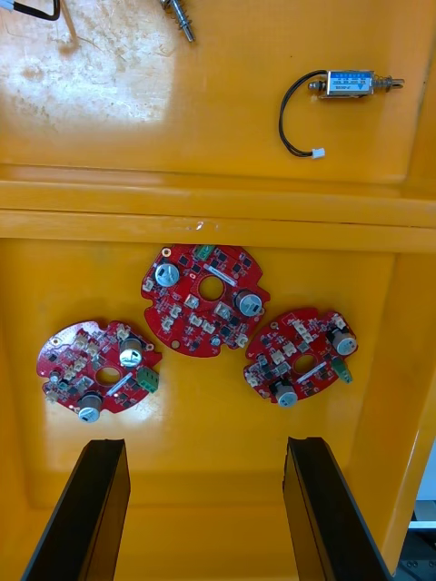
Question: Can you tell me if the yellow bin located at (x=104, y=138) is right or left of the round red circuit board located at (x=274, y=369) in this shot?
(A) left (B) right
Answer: A

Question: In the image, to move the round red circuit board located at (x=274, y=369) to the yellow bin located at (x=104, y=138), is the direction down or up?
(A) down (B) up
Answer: B

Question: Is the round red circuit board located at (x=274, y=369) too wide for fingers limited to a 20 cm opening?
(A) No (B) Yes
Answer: A

